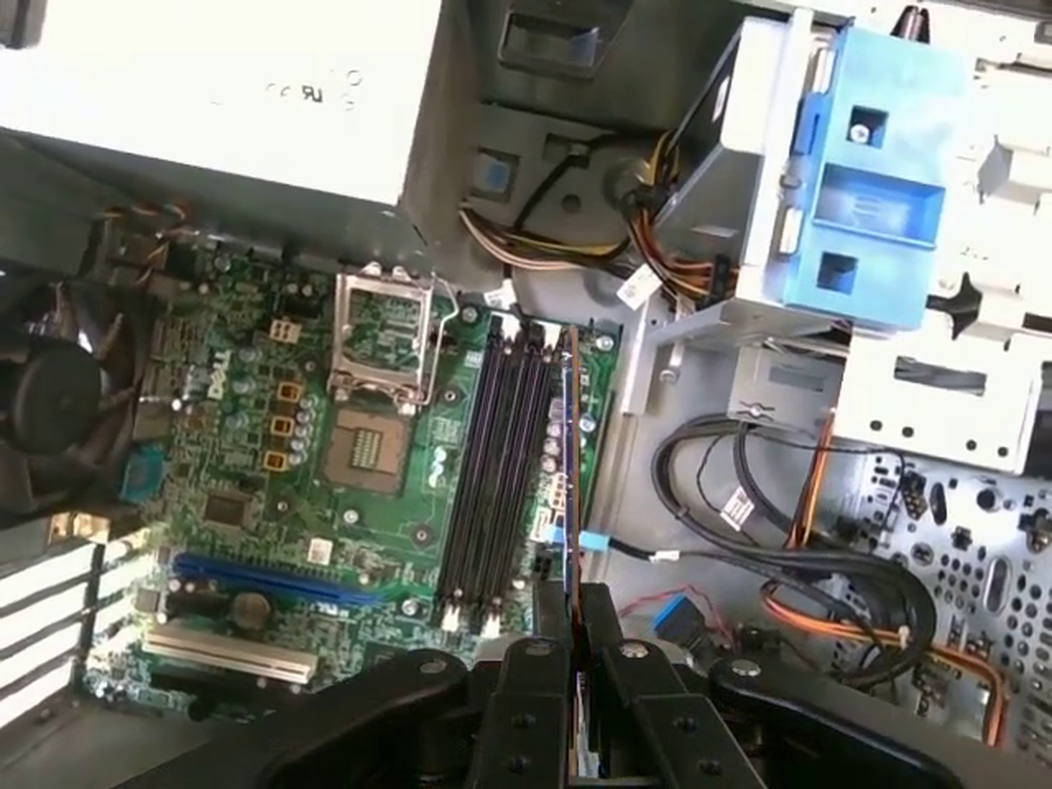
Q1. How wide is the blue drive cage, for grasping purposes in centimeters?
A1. 4.3 cm

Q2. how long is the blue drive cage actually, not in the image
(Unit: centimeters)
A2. 8.2 cm

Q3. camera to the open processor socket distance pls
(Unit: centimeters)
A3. 34.0 cm

